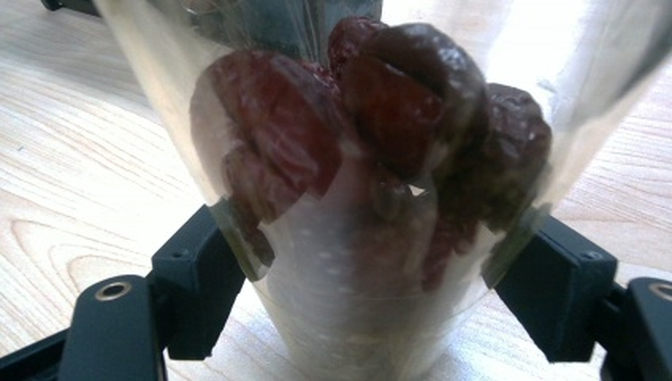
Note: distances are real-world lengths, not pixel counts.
A straight line from the point at (91, 296) to the point at (137, 80) would be 11 inches long.
The point at (137, 238) appears at a camera distance of 7 inches.
Relative to the camera, the point at (137, 80) sits at a depth of 11 inches.
The point at (197, 250) sits 3 inches from the camera.
In camera coordinates, the point at (73, 53) has a depth of 13 inches.
Measured in 3D, the distance from the point at (208, 343) to the point at (73, 53) is 14 inches.
The depth at the point at (95, 29) is 14 inches.
The direct distance between the point at (95, 29) and the point at (137, 238) works out to 11 inches.
